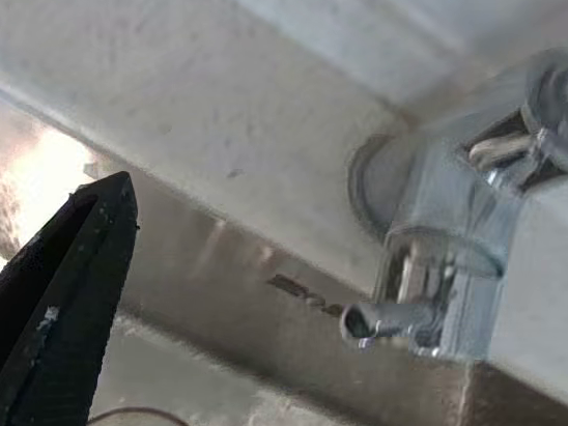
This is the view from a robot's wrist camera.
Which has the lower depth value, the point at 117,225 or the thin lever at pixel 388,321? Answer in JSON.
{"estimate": "point at 117,225"}
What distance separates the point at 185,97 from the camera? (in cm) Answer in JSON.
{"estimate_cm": 29.3}
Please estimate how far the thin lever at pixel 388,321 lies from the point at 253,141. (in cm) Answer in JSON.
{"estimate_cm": 11.2}
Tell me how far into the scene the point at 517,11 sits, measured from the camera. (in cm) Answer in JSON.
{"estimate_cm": 26.9}
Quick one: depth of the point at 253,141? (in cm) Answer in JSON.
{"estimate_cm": 30.1}
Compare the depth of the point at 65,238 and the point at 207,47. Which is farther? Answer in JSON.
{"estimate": "point at 207,47"}
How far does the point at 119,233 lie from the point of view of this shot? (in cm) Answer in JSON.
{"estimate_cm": 10.8}
